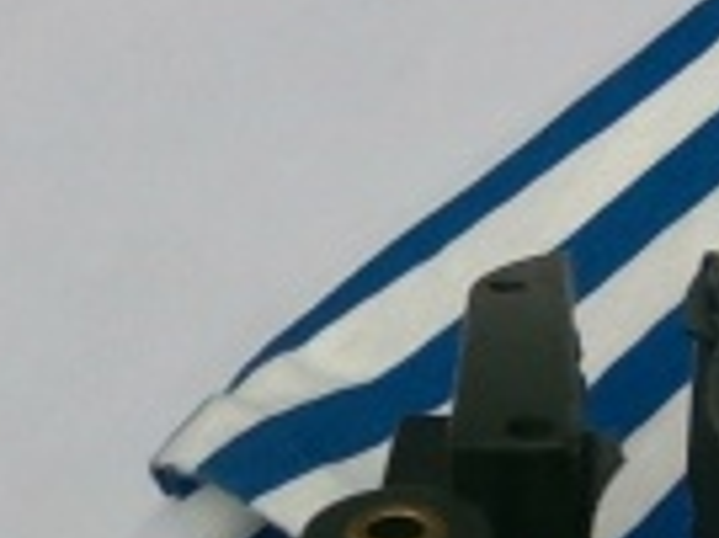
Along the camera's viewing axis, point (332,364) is 14.6 cm out.
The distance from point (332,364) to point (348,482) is 1.7 cm.
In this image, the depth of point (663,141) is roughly 16.8 cm.
